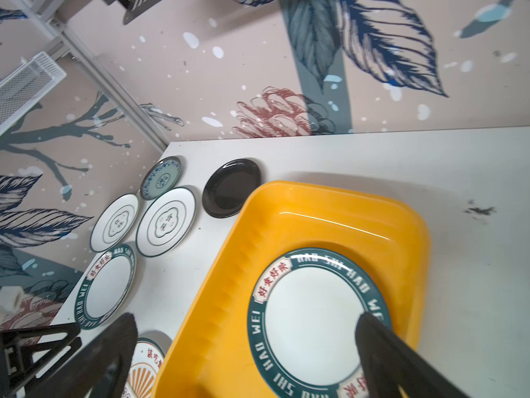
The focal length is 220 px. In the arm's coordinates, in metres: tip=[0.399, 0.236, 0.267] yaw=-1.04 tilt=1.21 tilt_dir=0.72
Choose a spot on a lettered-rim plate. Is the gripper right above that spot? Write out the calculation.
Lettered-rim plate: pixel (284, 383)
Where the gripper would land: (335, 372)
Error right in the image: about -0.062 m
Error up in the image: about -0.009 m
Image right, in the arm's axes = (cos(yaw), sin(yaw)) = (cos(-1.04), sin(-1.04)) = (0.506, -0.862)
Image up, in the arm's axes = (-sin(yaw), cos(yaw)) = (0.862, 0.506)
Move = error right * image right + error up * image up = -0.062 * (0.506, -0.862) + (-0.009) * (0.862, 0.506) = (-0.039, 0.049) m
New position = tip + move = (0.399, 0.236) + (-0.039, 0.049) = (0.360, 0.285) m
Length of the move = sqrt((-0.039)^2 + 0.049^2) = 0.063 m
Lined up (within 0.02 m)? 0.063 >= 0.02, so no
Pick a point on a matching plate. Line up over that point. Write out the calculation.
Matching plate: pixel (314, 292)
Where the gripper would land: (335, 372)
Error right in the image: about -0.007 m
Error up in the image: about 0.083 m
Image right, in the arm's axes = (cos(yaw), sin(yaw)) = (cos(-1.04), sin(-1.04)) = (0.506, -0.862)
Image up, in the arm's axes = (-sin(yaw), cos(yaw)) = (0.862, 0.506)
Move = error right * image right + error up * image up = -0.007 * (0.506, -0.862) + 0.083 * (0.862, 0.506) = (0.068, 0.048) m
New position = tip + move = (0.399, 0.236) + (0.068, 0.048) = (0.467, 0.284) m
Length of the move = sqrt(0.068^2 + 0.048^2) = 0.083 m
Already lined up (within 0.02 m)? 0.083 >= 0.02, so no
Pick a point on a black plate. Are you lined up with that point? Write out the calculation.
Black plate: pixel (235, 180)
Where the gripper would land: (335, 372)
Error right in the image: about -0.145 m
Error up in the image: about 0.345 m
Image right, in the arm's axes = (cos(yaw), sin(yaw)) = (cos(-1.04), sin(-1.04)) = (0.506, -0.862)
Image up, in the arm's axes = (-sin(yaw), cos(yaw)) = (0.862, 0.506)
Move = error right * image right + error up * image up = -0.145 * (0.506, -0.862) + 0.345 * (0.862, 0.506) = (0.224, 0.300) m
New position = tip + move = (0.399, 0.236) + (0.224, 0.300) = (0.623, 0.536) m
Length of the move = sqrt(0.224^2 + 0.300^2) = 0.374 m
Lined up (within 0.02 m)? 0.374 >= 0.02, so no
